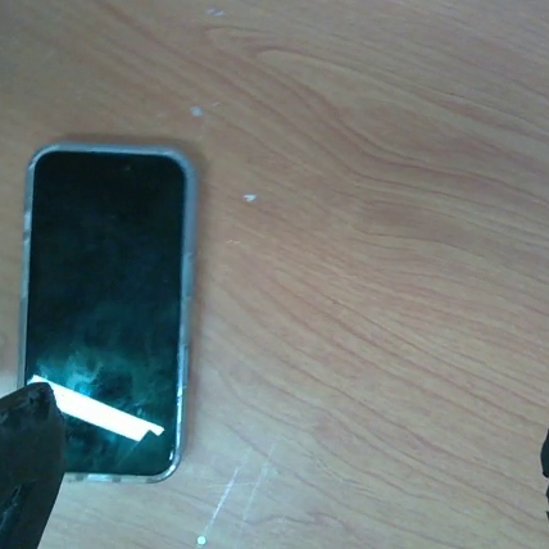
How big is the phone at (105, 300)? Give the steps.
Real size: about 15.0 cm
Edges: (98, 478), (112, 146)
Apparent size = sqrt((112 - 98)^2 + (478 - 146)^2) = 332 px
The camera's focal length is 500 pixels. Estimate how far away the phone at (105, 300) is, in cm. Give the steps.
Distance = focal length * real size / apparent size = 500 * 15.0 / 332 = 22.6 cm
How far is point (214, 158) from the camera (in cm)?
23.7
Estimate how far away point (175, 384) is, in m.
0.23
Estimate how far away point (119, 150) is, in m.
0.23
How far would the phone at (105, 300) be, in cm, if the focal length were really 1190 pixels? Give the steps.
Distance = focal length * real size / apparent size = 1190 * 15.0 / 332 = 53.8 cm
